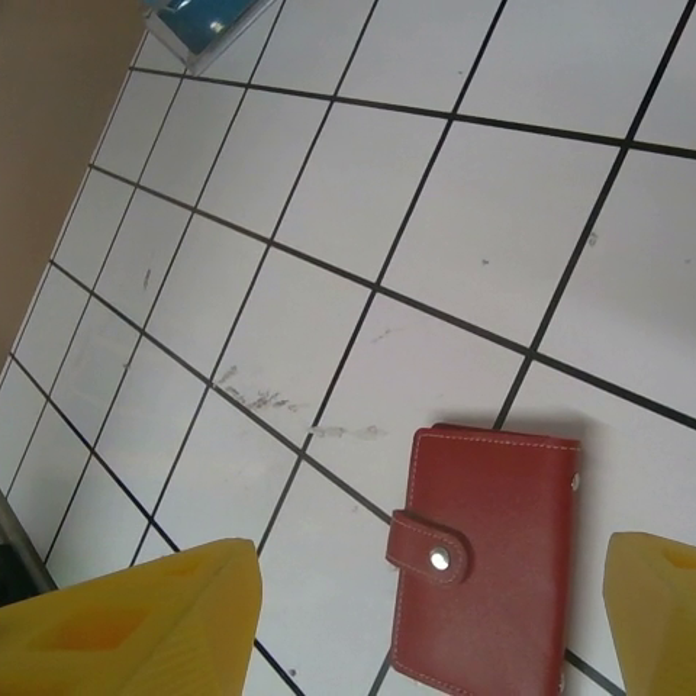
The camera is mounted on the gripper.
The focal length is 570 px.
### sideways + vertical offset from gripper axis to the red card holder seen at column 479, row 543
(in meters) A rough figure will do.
0.02 m to the right; 0.10 m down

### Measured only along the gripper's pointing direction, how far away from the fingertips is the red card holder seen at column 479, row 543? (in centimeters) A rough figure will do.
10 cm

